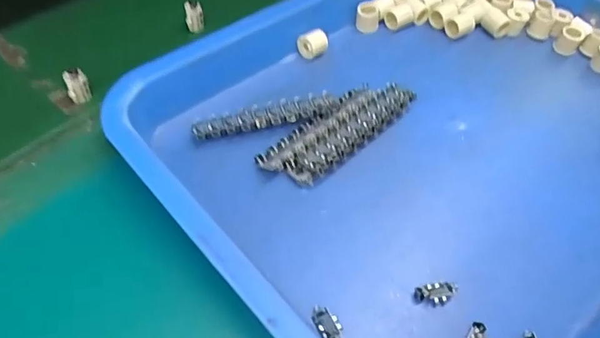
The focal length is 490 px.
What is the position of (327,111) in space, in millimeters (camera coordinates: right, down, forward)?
(21, -43, 363)

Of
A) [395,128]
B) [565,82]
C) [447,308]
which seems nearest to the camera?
[447,308]

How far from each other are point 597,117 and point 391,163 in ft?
0.601

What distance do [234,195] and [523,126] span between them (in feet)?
0.759

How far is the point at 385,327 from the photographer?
0.925ft

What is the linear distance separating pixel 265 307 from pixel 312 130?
0.145 metres

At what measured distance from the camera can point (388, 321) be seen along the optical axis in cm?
28.4

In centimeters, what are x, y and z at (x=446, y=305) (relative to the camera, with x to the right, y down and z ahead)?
(8.8, 8.2, 29.4)

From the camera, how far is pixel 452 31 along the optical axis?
44.3 cm

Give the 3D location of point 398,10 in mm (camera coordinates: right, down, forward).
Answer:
(89, -143, 445)

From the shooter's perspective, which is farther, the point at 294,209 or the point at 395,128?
the point at 395,128

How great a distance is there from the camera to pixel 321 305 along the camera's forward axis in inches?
11.26

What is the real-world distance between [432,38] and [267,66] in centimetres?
15.7

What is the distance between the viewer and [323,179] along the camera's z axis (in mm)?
336

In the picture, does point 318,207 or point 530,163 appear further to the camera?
point 530,163

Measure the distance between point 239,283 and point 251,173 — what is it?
0.321 feet

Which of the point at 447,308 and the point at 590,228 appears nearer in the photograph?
the point at 447,308

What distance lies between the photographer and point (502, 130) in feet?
1.242

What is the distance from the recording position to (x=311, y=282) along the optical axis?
11.67 inches

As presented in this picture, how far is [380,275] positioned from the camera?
302 mm

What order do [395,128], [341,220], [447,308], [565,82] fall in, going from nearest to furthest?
[447,308], [341,220], [395,128], [565,82]

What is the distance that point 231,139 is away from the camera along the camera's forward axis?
353 millimetres

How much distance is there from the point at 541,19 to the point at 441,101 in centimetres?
15.4
